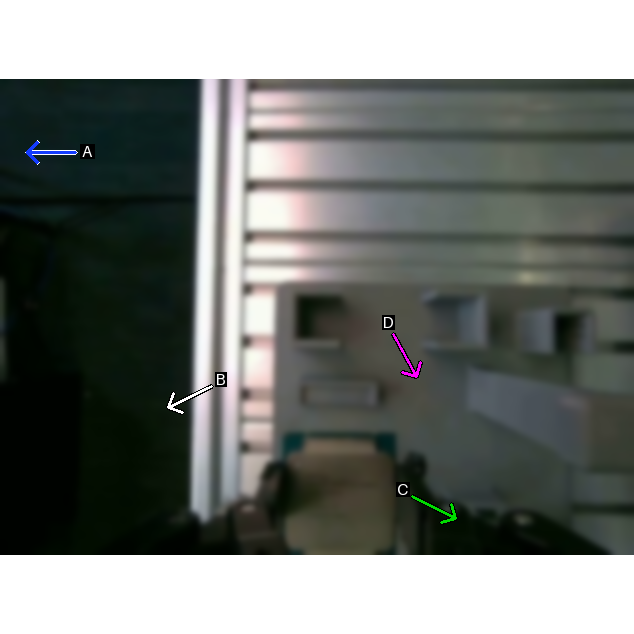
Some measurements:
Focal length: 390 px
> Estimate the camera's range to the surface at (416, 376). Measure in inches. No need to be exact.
11
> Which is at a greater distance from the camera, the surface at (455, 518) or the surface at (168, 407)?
surface at (168, 407)
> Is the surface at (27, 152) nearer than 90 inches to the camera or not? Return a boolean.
True
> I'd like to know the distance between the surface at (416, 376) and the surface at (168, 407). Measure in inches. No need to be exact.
40
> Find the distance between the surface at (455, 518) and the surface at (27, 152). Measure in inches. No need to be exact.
61
